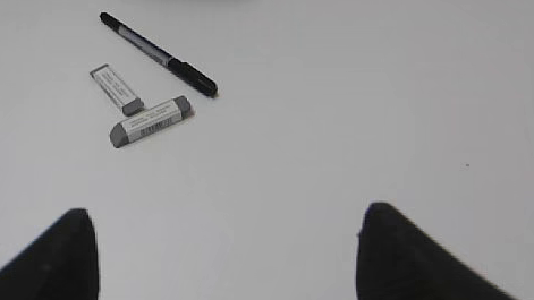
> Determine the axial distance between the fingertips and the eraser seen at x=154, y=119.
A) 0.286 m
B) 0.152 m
A
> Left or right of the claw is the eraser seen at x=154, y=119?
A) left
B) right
A
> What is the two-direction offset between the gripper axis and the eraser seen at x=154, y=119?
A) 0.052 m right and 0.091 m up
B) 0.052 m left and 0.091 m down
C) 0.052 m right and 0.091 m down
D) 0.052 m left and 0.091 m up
B
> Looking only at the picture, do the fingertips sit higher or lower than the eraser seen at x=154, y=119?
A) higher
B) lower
B
